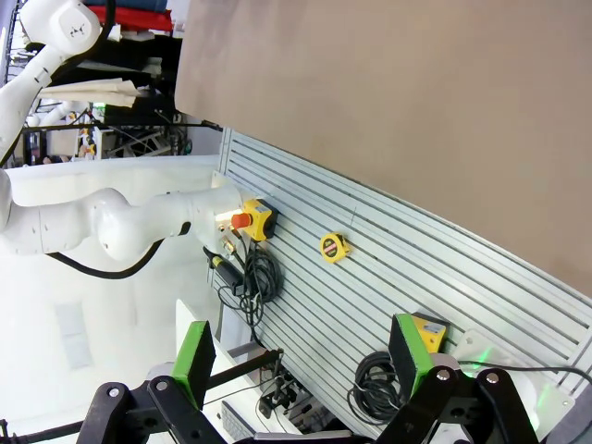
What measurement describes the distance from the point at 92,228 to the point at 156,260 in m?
1.48

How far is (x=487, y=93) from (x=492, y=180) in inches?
3.85

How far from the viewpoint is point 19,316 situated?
145.5 centimetres

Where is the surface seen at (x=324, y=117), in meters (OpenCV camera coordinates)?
(0.042, -0.169, 0.493)

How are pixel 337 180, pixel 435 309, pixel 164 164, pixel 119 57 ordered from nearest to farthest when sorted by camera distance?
pixel 435 309 < pixel 337 180 < pixel 119 57 < pixel 164 164

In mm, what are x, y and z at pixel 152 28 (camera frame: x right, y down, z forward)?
(-758, -1047, 1435)

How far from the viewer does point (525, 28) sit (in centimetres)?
25.6

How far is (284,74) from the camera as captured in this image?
1.782 ft

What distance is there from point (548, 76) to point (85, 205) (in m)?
0.85

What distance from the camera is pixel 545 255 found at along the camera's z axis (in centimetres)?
28.9

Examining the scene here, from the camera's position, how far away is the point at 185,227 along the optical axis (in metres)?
0.84

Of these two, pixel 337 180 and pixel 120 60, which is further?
pixel 120 60

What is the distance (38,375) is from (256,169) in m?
2.13

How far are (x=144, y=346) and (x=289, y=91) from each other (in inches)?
91.18

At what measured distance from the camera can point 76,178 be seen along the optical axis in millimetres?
1544

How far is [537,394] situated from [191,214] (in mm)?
843

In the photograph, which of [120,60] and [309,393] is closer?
[309,393]

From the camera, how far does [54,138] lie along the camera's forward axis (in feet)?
9.82

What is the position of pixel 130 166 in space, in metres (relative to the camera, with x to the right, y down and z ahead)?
(-0.962, -0.359, 1.772)

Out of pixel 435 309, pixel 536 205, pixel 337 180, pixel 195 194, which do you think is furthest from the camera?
pixel 195 194

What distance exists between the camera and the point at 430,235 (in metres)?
0.54

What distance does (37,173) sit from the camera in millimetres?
1402
